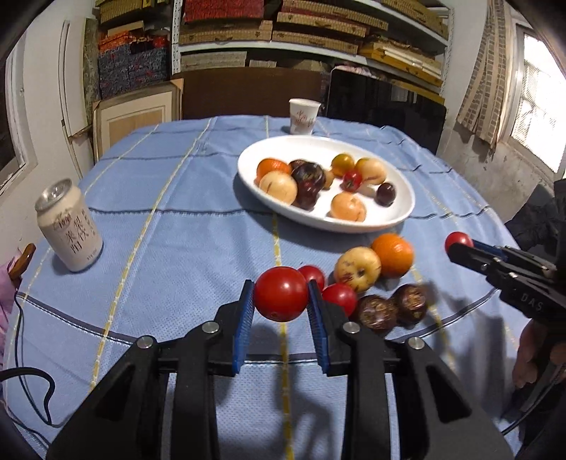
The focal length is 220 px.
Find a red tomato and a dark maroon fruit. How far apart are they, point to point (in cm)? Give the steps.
Red tomato: pixel (279, 291), depth ≈ 10.8 cm
Dark maroon fruit: pixel (386, 194), depth ≈ 27.3 cm
Offset across the image ≈ 16.9 cm
Depth offset = 27.3 - 10.8 = 16.5 cm
Total distance = √(offset across the image² + depth offset²) = √(16.9² + 16.5²) = 23.6 cm
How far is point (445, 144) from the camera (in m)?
1.288
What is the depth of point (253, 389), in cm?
12.5
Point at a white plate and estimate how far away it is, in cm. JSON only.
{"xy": [315, 149], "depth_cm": 38.2}
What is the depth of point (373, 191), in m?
0.311
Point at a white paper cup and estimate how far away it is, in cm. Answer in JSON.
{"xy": [303, 110], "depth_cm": 43.2}
